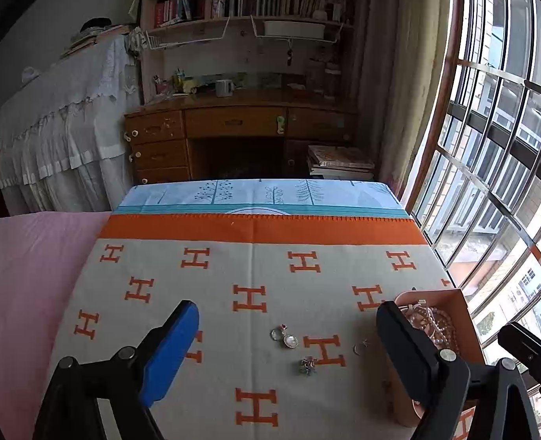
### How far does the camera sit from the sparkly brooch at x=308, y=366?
239 mm

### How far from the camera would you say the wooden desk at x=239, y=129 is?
1091 mm

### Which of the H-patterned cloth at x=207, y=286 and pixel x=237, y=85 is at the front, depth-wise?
The H-patterned cloth at x=207, y=286

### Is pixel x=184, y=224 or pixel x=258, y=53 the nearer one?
Pixel x=184, y=224

